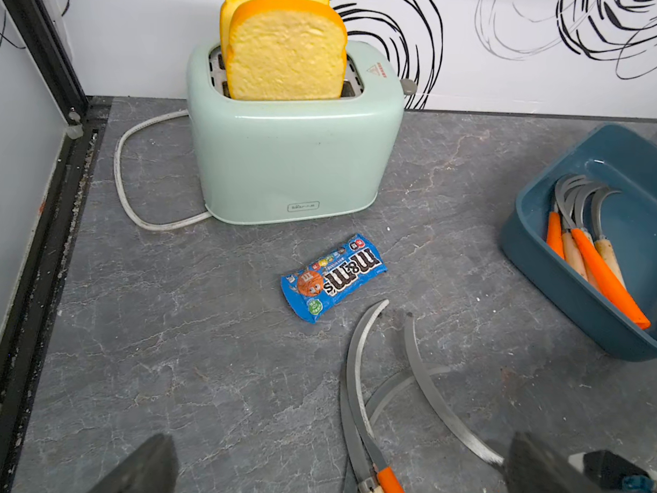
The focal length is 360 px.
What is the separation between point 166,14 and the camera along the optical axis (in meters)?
0.50

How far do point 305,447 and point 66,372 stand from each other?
233 mm

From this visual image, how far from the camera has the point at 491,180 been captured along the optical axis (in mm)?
568

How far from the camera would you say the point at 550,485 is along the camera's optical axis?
74 mm

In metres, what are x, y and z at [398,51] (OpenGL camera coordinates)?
(0.117, 0.301, -0.588)

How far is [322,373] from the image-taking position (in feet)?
1.24

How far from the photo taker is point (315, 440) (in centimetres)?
34.7

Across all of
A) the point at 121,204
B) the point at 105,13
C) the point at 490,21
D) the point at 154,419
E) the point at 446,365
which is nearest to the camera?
the point at 154,419

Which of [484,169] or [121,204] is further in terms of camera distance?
[484,169]

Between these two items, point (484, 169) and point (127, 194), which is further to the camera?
point (484, 169)

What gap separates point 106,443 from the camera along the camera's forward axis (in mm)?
323

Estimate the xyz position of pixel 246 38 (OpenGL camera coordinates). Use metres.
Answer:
(-0.065, 0.155, -0.288)

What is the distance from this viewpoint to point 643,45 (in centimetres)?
63.3

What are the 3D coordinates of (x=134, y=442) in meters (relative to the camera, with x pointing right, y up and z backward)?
(-0.171, -0.161, -0.327)

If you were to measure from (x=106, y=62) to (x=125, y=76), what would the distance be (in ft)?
0.09

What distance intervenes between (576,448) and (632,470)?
15.5cm

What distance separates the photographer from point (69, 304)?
0.38 metres

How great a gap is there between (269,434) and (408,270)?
0.24m

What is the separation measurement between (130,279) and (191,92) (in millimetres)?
200

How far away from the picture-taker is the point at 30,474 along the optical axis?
1.001ft

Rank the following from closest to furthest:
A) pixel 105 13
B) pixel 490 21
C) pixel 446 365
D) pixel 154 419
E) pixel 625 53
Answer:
pixel 154 419
pixel 446 365
pixel 105 13
pixel 490 21
pixel 625 53

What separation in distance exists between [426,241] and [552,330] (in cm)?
18.6

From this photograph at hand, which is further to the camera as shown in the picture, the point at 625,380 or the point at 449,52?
the point at 449,52
